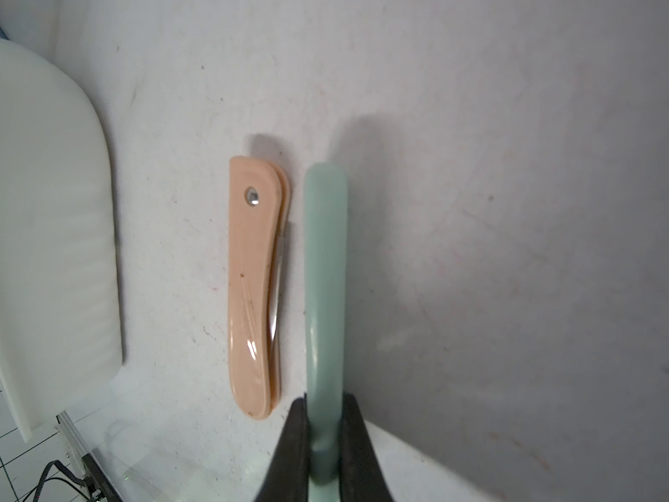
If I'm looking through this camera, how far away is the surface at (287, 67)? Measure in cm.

8.1

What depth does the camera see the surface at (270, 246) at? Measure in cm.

9.5

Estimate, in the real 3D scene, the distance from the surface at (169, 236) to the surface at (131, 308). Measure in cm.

9.3

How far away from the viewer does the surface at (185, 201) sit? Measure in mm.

126

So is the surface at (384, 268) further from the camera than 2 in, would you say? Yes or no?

Yes

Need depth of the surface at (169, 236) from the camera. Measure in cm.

14.3

